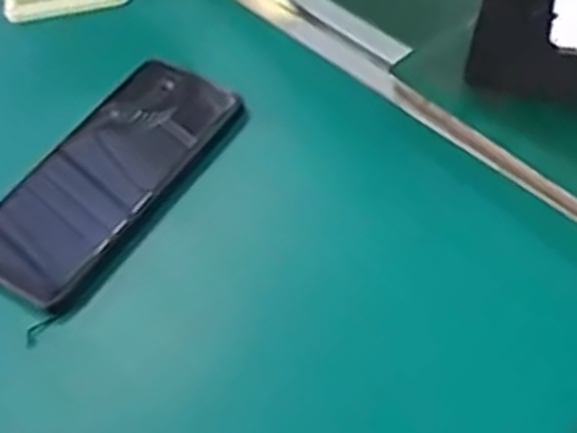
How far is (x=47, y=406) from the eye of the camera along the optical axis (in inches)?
27.13

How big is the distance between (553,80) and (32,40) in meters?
0.358

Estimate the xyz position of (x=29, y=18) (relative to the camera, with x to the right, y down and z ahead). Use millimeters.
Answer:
(-174, -135, 625)

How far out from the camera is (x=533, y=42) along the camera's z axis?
494 millimetres

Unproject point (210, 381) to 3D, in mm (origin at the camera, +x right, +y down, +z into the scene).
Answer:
(-57, 121, 705)

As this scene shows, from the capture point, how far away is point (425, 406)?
686 mm

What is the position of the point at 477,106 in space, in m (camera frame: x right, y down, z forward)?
(0.108, -0.063, 0.505)

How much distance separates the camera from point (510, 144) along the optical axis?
1.647 ft

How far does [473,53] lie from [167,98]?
29.0 centimetres

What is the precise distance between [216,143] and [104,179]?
10.40 inches

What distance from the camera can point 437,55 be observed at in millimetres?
524

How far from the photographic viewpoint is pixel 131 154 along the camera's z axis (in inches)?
29.92

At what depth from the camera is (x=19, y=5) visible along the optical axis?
617 millimetres

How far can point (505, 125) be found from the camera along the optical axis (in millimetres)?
502

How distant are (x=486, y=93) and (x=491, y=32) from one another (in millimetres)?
37

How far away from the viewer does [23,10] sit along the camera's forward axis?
24.38 inches
